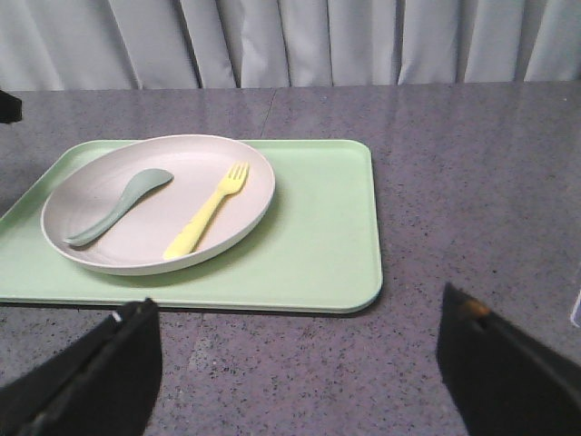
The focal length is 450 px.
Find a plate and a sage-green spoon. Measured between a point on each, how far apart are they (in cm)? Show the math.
Plate: at (198, 159), depth ~ 52.4 cm
Sage-green spoon: at (148, 179), depth ~ 48.3 cm
Gap in the image plane ~ 5.2 cm
Depth gap = 52.4 - 48.3 = 4.1 cm
Total distance = sqrt(gap in the image plane**2 + depth gap**2) = sqrt(5.2**2 + 4.1**2) = 6.6 cm
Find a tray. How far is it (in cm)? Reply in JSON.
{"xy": [311, 258], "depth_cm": 39.4}
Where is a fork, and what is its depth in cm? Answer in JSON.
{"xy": [231, 183], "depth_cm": 48.2}
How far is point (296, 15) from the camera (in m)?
0.665
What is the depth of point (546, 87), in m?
0.658
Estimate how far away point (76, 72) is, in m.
0.754
